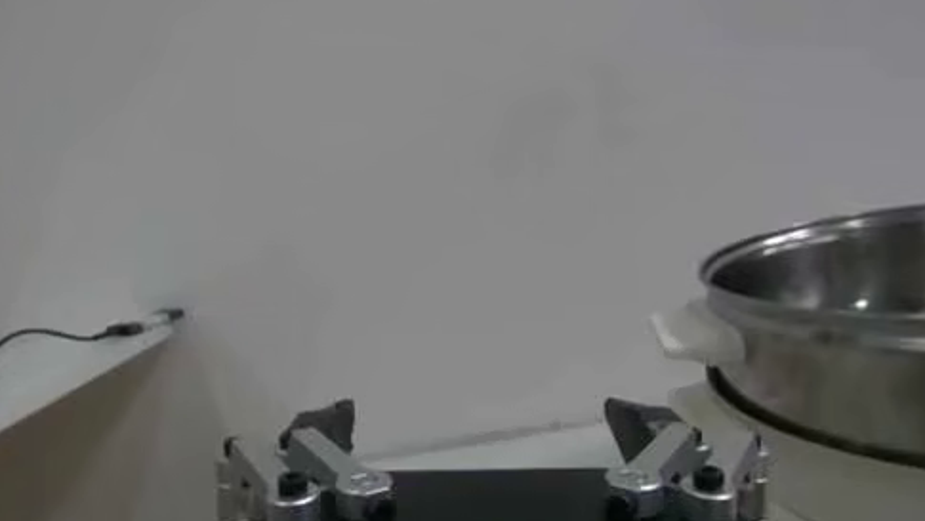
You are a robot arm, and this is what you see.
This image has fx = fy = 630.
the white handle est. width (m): 0.04
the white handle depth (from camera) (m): 0.37
